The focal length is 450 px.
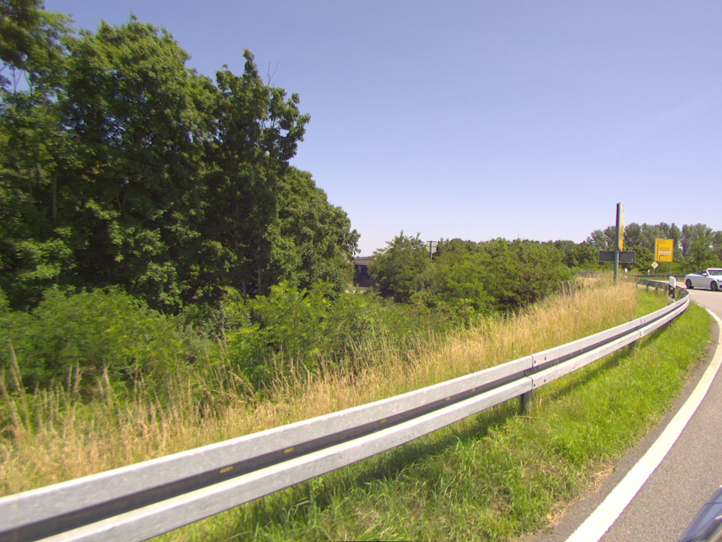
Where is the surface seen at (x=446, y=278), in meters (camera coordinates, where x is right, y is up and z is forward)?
(5.13, -0.44, 26.48)

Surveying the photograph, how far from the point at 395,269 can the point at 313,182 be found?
22374 millimetres

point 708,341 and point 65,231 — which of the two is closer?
point 708,341

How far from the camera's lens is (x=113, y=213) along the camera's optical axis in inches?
1034

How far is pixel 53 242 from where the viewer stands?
23.0 meters

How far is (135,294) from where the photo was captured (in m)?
25.9

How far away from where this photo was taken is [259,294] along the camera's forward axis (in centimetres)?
2849

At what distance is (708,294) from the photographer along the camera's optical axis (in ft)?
78.0

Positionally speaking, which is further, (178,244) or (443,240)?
(443,240)

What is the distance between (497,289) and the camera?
83.0 ft

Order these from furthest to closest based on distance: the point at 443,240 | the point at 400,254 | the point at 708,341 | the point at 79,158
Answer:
the point at 400,254 → the point at 443,240 → the point at 79,158 → the point at 708,341

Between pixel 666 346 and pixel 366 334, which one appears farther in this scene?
pixel 366 334

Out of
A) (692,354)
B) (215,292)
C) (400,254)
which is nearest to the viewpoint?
(692,354)

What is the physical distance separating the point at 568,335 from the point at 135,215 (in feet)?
83.0

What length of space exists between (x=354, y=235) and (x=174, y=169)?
33.3 m

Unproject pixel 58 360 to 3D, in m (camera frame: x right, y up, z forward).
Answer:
(-12.57, -3.58, 19.12)

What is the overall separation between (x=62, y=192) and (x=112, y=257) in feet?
12.6

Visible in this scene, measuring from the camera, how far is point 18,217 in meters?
22.2

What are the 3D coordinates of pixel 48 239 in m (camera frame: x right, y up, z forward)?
(-16.10, 1.58, 23.64)

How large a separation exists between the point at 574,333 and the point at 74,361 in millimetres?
17457

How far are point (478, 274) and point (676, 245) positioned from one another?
3659cm

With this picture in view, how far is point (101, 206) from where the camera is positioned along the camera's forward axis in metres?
23.6

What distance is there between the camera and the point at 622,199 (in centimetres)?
1902
